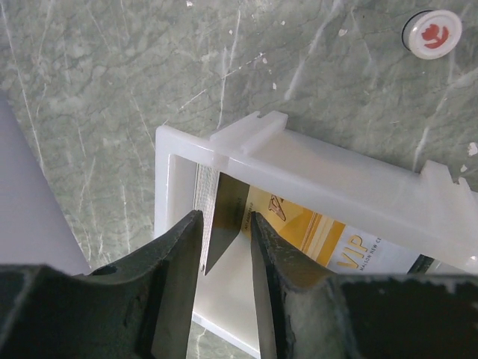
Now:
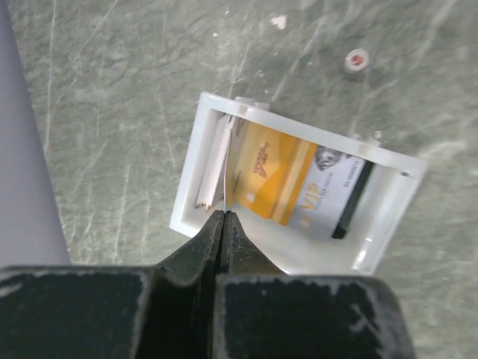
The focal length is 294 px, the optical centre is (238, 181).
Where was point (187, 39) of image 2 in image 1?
[153, 16]
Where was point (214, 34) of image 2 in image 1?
[188, 4]
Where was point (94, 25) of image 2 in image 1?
[44, 13]
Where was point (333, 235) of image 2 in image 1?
hidden
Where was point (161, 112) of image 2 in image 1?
[143, 123]
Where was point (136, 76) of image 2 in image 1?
[105, 77]
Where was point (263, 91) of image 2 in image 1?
[270, 86]
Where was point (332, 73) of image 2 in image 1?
[384, 47]
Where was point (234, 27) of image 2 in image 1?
out of view
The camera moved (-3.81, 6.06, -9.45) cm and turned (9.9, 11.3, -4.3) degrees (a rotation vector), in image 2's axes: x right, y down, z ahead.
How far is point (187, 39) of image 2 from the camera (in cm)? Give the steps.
Same point in image 1: (153, 16)
Lens distortion: small
Corrected for the turn = (153, 16) rotated by (-9.9, -11.3, 4.3) degrees = (107, 61)
Disparity in x = 107 - 187 = -80 px
Pixels from centre = 107 - 238 = -131 px
Depth = (focal length × move right - pixels from centre × move ahead) / disparity = (294 × (-3.81) - (-131) × (-9.45)) / (-80) = (-1120.14 - 1237.95) / (-80) = -2358.09 / (-80) = 29.5 cm
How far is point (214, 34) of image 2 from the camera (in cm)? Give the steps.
Same point in image 1: (188, 4)
Lens distortion: small
Corrected for the turn = (188, 4) rotated by (-9.9, -11.3, 4.3) degrees = (144, 56)
Disparity in x = 144 - 214 = -70 px
Pixels from centre = 144 - 238 = -94 px
Depth = (focal length × move right - pixels from centre × move ahead) / disparity = (294 × (-3.81) - (-94) × (-9.45)) / (-70) = (-1120.14 - 888.3) / (-70) = -2008.44 / (-70) = 28.7 cm
